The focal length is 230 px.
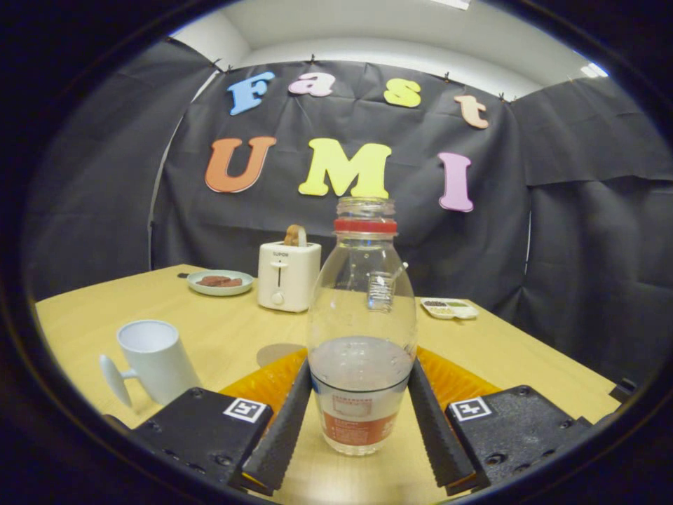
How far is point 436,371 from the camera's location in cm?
9.7

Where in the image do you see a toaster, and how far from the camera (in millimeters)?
(287, 275), 478 millimeters

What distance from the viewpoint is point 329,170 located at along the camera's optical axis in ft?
2.76

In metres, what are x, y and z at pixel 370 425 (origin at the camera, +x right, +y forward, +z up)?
(0.017, 0.097, -0.117)

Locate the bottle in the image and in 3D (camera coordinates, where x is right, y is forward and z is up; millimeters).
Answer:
[361, 330], at (11, 97, -40)

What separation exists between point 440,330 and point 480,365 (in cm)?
14.7

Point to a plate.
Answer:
(220, 282)

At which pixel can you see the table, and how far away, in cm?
[220, 337], 33.5 cm

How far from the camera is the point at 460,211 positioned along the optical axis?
32.30 inches

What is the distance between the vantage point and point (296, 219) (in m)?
0.84

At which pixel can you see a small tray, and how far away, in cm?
(449, 308), 53.3 cm

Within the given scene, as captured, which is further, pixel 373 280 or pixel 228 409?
pixel 373 280

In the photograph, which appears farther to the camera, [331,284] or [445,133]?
[445,133]

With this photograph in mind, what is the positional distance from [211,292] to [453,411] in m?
0.57

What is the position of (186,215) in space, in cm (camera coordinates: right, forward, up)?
(-67.9, 86.1, 19.3)

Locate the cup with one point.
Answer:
(155, 361)

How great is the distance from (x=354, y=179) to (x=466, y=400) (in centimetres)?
86.9

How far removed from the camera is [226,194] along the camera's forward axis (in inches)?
33.70

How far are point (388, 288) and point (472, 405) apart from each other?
2.76 inches

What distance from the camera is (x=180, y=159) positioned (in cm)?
86.6

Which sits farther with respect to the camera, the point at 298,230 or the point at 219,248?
the point at 219,248

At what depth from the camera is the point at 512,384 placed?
0.686 ft

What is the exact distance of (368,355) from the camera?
95 millimetres
